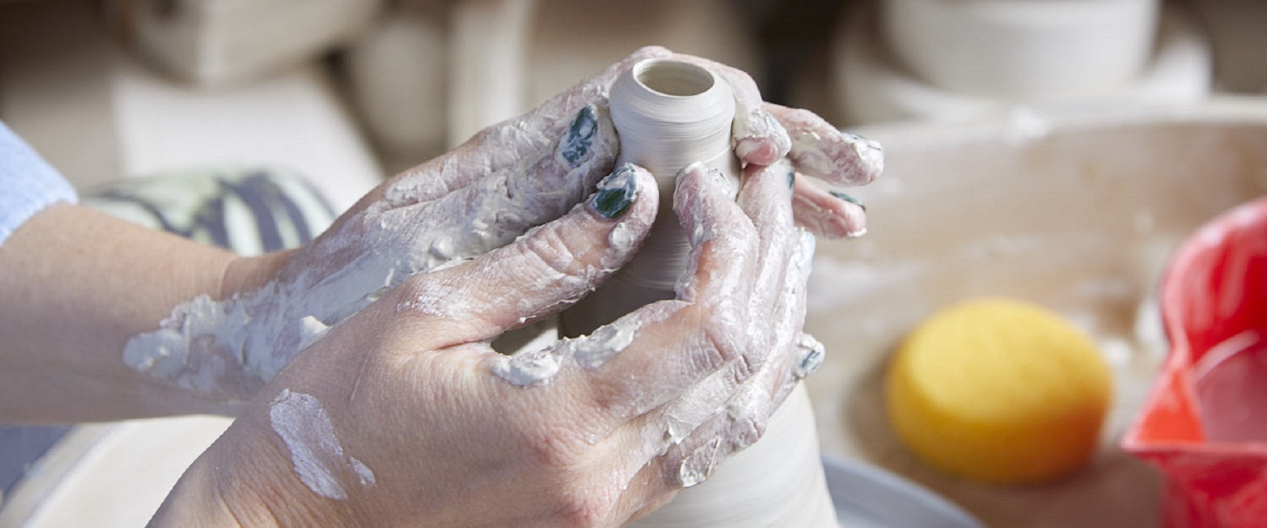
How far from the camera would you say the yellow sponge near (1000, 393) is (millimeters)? 569
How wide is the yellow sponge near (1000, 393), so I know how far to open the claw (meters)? 0.083
